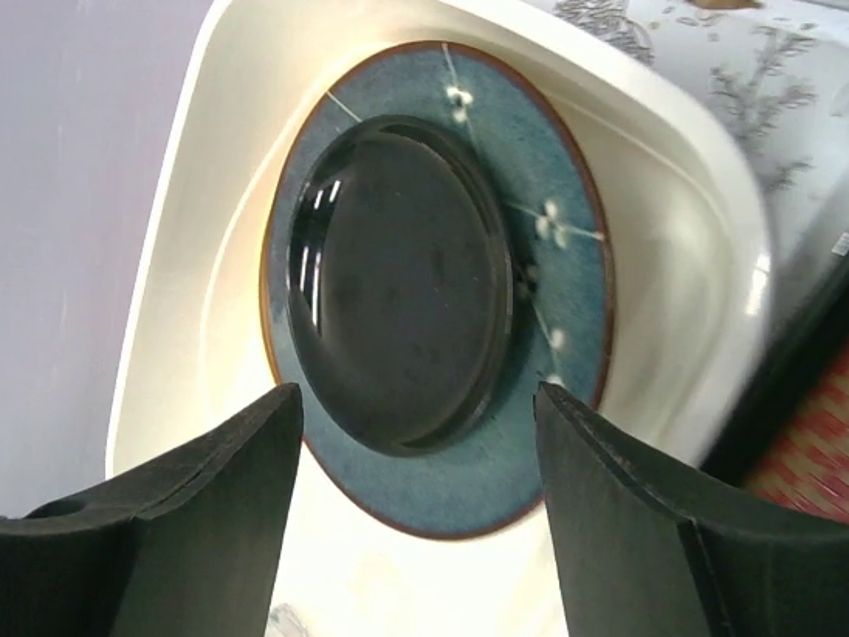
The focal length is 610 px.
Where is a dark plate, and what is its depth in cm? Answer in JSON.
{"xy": [400, 275], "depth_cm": 27.4}
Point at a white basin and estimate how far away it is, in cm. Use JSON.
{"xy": [671, 175], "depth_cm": 21.9}
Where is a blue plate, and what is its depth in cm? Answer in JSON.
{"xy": [563, 299], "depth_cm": 21.9}
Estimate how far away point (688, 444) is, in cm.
15.6
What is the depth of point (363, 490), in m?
0.295
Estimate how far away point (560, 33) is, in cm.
17.1
